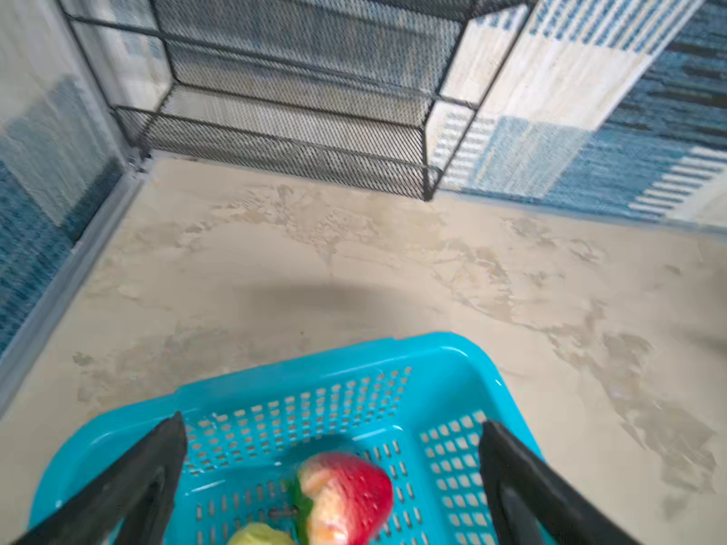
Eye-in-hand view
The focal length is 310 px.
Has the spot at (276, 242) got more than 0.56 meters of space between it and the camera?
Nope.
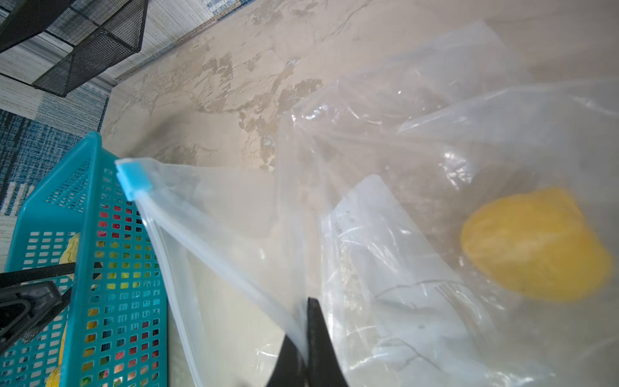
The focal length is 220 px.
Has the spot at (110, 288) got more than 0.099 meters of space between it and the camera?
Yep.
